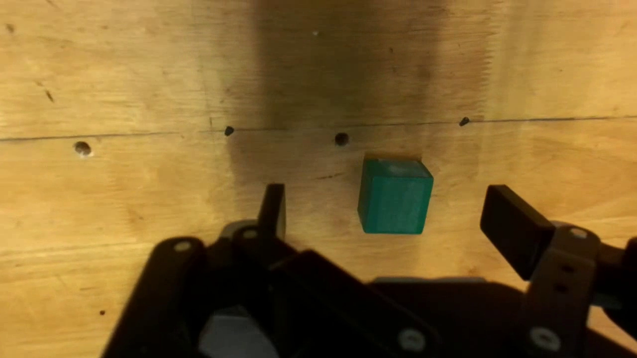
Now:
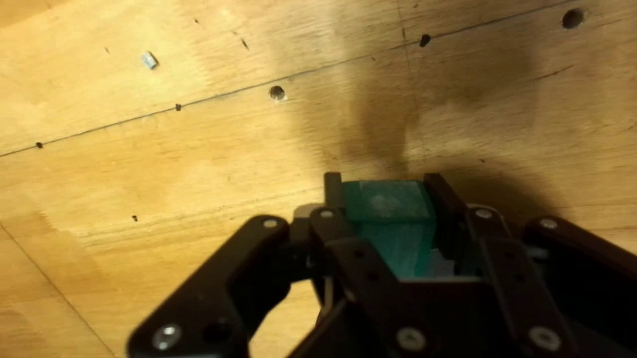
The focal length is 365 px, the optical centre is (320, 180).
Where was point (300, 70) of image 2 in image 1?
[109, 132]
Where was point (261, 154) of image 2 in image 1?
[59, 204]
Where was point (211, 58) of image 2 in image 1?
[7, 102]
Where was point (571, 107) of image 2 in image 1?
[341, 204]
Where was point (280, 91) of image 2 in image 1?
[86, 147]
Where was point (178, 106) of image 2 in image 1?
out of view
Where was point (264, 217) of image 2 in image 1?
on the gripper
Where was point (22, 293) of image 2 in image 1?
out of view
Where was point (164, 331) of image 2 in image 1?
on the gripper
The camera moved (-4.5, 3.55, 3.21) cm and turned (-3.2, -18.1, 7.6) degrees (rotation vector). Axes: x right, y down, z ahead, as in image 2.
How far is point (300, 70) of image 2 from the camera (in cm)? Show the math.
Match in image 1: (109, 132)
Lens distortion: small
With the camera's turn undone = (109, 132) rotated by (3.2, 18.1, -7.6) degrees = (237, 136)
Shift in y = 136 - 70 = 66 px
Pixels from centre = 136 - 180 = -44 px
Depth = (focal length * move down - pixels from centre * move ahead) / shift = (365 * 3.55 - (-44) * 3.21) / 66 = (1295.75 - (-141.24)) / 66 = 1436.99 / 66 = 21.8 cm
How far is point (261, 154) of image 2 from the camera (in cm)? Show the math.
Match in image 1: (59, 204)
Lens distortion: small
With the camera's turn undone = (59, 204) rotated by (3.2, 18.1, -7.6) degrees = (209, 204)
Shift in x = 209 - 261 = -52 px
Pixels from centre = 209 - 320 = -111 px
Depth = (focal length * move right - pixels from centre * move ahead) / shift = (365 * (-4.5) - (-111) * 3.21) / (-52) = (-1642.5 - (-356.31)) / (-52) = -1286.19 / (-52) = 24.7 cm
